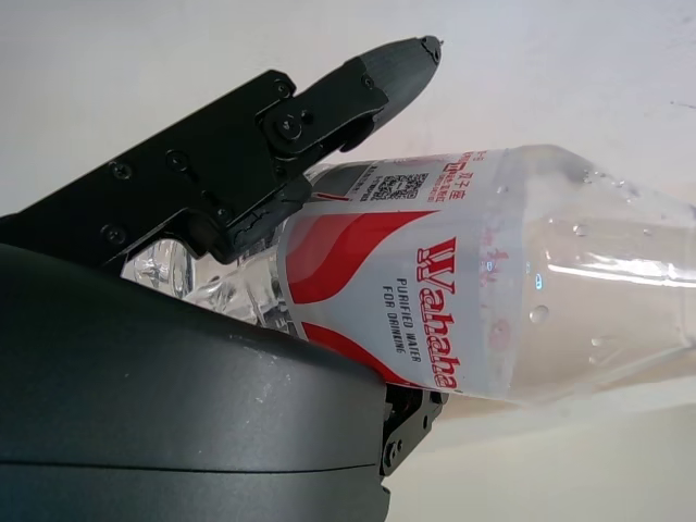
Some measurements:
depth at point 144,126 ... 29.0 centimetres
